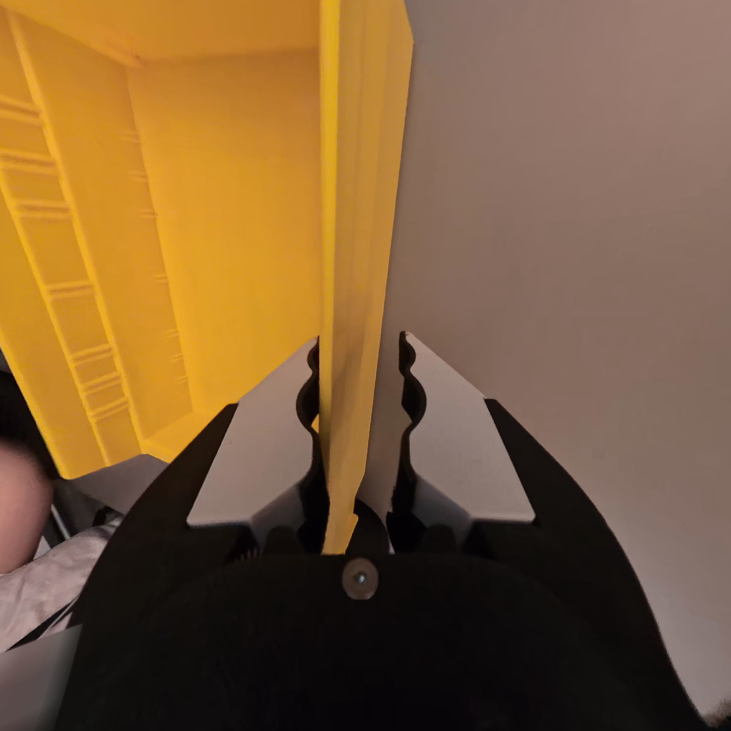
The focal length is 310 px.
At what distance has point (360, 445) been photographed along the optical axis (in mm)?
197

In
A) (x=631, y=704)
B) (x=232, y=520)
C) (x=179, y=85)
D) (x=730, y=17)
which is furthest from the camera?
(x=179, y=85)

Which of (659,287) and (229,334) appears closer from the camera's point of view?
(659,287)

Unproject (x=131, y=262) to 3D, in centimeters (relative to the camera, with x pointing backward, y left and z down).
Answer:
(-22.1, 16.8, -7.5)

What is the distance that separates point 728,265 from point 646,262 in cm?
2.8

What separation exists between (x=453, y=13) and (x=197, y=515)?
0.678 feet

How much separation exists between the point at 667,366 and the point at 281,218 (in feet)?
0.74

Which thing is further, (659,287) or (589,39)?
(659,287)

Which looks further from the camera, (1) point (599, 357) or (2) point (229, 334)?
(2) point (229, 334)

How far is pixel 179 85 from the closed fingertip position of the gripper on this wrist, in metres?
0.19

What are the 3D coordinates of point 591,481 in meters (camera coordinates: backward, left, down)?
(-0.187, -0.138, 0.070)

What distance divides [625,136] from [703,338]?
3.81 inches

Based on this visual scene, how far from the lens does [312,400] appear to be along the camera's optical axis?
4.16 inches

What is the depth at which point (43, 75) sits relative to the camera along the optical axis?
0.16 metres

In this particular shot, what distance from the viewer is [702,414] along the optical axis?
15.3 centimetres

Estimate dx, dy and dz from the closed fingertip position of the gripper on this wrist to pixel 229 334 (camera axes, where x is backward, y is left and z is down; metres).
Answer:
(-0.093, 0.108, -0.011)

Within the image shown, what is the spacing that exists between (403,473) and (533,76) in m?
0.17

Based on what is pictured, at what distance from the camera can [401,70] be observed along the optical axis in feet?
0.41

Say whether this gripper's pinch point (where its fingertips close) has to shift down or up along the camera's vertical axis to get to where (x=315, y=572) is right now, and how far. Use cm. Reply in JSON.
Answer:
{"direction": "down", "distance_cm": 4.8}

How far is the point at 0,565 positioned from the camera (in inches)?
17.74

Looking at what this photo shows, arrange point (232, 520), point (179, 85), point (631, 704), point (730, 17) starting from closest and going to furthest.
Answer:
point (631, 704)
point (232, 520)
point (730, 17)
point (179, 85)

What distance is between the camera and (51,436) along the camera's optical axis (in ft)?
0.68

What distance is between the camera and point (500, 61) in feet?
0.43

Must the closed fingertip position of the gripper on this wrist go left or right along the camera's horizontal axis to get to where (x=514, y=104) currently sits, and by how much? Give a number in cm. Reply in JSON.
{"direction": "right", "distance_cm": 6.7}

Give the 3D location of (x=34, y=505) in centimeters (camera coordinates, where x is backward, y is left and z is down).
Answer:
(-47.0, 50.8, 21.5)

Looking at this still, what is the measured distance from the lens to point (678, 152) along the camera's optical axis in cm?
12.3

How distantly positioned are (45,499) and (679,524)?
0.76 m
